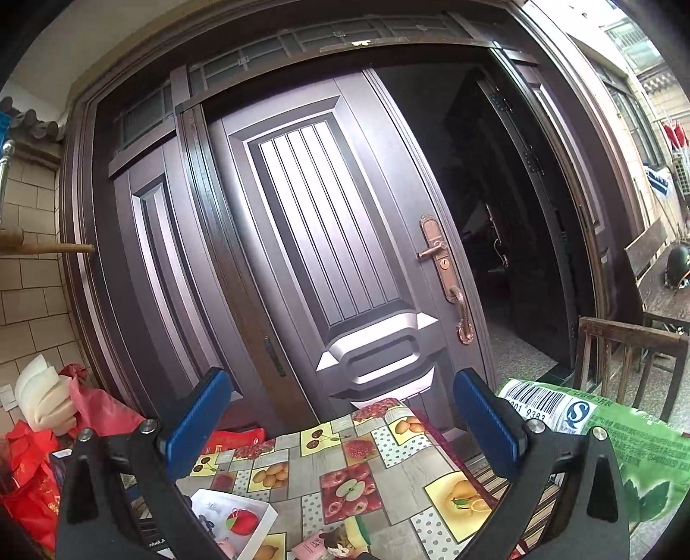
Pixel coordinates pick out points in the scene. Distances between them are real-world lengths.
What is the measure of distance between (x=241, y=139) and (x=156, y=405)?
1.15m

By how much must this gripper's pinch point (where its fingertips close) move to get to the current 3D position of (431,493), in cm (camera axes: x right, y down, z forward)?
(16.4, 34.0, 23.9)

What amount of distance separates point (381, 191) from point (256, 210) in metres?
0.49

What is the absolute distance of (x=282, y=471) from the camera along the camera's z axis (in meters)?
0.58

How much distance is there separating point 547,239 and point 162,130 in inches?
83.86

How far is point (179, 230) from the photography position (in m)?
0.92

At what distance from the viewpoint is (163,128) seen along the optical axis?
0.85 m

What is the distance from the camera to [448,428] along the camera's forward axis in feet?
3.45

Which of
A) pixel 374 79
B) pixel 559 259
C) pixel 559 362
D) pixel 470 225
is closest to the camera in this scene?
pixel 374 79

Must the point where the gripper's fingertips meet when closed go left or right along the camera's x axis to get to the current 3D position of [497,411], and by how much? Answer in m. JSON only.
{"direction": "right", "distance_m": 0.053}

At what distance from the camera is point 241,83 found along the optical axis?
2.533 feet

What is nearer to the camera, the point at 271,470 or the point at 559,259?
the point at 271,470

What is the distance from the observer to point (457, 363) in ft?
3.38

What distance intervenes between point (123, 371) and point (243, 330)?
597 mm

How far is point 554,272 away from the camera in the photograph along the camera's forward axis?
124.0 centimetres

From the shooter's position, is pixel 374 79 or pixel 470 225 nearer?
pixel 374 79

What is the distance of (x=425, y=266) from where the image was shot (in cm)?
99.5

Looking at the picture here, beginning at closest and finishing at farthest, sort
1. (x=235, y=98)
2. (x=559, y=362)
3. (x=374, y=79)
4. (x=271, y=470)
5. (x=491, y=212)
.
(x=271, y=470) < (x=235, y=98) < (x=374, y=79) < (x=559, y=362) < (x=491, y=212)

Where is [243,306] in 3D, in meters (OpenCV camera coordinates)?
(-0.325, 0.049, 0.831)

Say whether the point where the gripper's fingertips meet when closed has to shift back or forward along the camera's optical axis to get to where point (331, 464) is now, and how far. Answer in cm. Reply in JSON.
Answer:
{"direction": "forward", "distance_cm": 43.9}

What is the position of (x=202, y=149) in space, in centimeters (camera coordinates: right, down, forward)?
(-51.6, -52.5, 78.3)

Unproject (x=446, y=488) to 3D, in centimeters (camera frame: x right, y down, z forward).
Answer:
(19.3, 36.3, 36.2)

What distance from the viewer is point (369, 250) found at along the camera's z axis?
982 mm

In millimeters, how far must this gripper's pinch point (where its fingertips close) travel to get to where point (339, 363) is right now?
903

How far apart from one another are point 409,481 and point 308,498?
8.97 inches

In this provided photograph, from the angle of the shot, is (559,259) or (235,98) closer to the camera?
(235,98)

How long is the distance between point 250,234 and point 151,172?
2.064 feet
